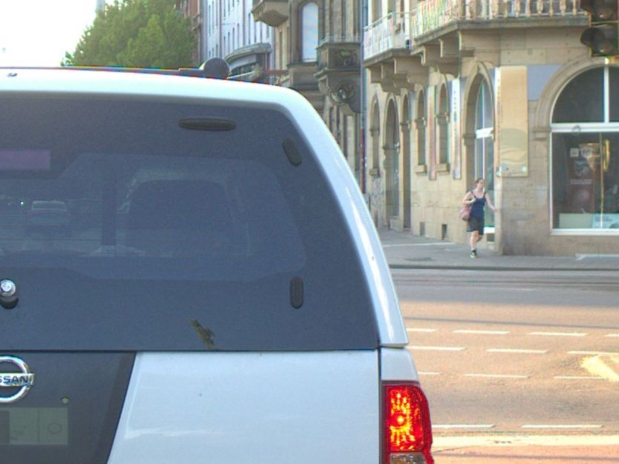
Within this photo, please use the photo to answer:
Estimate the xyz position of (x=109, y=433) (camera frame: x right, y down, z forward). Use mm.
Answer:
(-395, 394, 5016)

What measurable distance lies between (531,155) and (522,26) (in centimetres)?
258

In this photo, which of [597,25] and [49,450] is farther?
[597,25]

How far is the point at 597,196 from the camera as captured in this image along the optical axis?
51869 mm

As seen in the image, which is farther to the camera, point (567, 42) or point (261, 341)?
point (567, 42)

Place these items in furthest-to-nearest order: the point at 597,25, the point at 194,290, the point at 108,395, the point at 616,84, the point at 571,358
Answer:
the point at 616,84 > the point at 597,25 > the point at 571,358 > the point at 194,290 > the point at 108,395

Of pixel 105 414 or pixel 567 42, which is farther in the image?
pixel 567 42

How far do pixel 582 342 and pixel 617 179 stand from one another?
29.9 metres

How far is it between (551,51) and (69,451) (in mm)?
46879

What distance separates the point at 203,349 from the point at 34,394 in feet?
1.14

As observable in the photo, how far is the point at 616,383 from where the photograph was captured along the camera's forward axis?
18.4m

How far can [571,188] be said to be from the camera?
51474 millimetres

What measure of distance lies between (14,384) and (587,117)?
57824 millimetres

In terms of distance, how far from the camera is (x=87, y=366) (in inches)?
199

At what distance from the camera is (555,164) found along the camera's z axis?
5151cm

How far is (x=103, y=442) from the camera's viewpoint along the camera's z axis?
499cm

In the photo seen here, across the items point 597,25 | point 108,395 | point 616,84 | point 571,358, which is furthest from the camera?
point 616,84

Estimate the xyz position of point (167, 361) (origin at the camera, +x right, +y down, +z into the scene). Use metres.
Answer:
(-0.28, 0.26, 5.04)

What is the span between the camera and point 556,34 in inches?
2024

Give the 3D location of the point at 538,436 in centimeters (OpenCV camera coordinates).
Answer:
(129, 115, 1457)

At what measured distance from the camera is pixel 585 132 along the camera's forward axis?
5731cm

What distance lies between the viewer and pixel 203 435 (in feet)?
16.4

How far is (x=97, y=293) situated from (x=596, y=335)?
1717 centimetres
